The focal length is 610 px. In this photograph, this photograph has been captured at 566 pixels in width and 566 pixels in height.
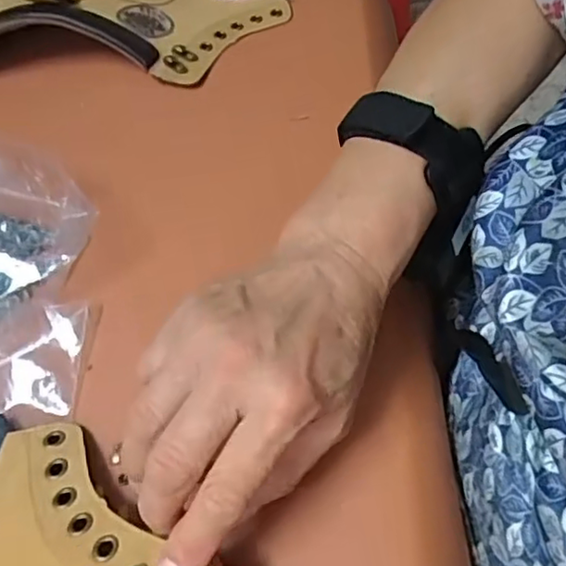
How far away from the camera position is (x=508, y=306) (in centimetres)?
20.8

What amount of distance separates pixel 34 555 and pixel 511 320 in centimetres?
20.2

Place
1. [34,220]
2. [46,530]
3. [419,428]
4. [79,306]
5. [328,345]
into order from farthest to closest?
[34,220] > [79,306] > [419,428] > [46,530] > [328,345]

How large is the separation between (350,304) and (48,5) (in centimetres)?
30.1

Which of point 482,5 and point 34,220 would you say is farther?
point 34,220

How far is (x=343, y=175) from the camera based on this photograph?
274 millimetres

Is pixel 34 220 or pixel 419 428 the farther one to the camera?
pixel 34 220

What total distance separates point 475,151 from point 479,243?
0.06m

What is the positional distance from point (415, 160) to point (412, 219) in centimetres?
2.7

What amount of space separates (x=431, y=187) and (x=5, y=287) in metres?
0.22

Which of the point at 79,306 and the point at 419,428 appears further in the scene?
the point at 79,306

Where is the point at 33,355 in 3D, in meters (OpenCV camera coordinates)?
(-0.123, 0.035, 0.324)

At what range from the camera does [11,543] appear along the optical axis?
0.26 metres

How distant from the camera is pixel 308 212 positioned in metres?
0.27

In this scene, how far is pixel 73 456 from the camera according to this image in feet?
0.95

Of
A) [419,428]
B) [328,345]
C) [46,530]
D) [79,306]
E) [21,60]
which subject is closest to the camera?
[328,345]

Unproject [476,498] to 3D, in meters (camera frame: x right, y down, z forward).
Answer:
(0.094, 0.103, 0.299)

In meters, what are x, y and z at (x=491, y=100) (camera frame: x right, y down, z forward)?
(0.098, -0.086, 0.272)

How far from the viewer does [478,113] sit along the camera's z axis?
0.27 metres

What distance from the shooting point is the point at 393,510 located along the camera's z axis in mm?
273

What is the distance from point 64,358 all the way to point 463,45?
0.811 ft

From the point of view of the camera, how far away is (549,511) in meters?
0.26

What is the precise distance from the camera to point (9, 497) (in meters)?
0.28
